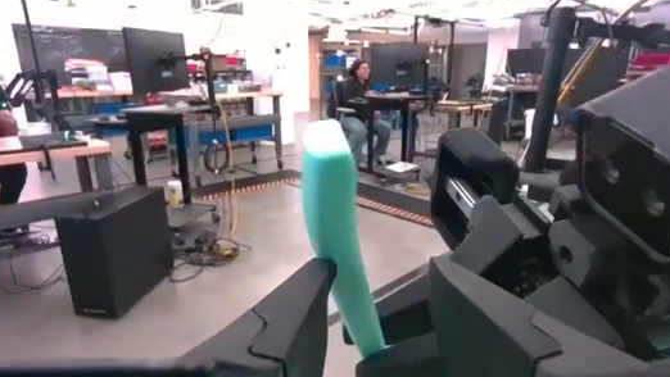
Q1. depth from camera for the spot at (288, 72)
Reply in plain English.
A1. Roughly 5.63 m from the viewpoint.

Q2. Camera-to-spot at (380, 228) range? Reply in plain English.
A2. It's about 3.32 m away.

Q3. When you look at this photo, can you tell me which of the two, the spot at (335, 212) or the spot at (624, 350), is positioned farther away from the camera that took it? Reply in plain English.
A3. The spot at (624, 350) is the more distant one.

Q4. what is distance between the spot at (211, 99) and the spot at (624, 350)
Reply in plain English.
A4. approx 3.38 m

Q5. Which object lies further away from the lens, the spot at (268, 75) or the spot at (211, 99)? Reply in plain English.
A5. The more distant is the spot at (268, 75).

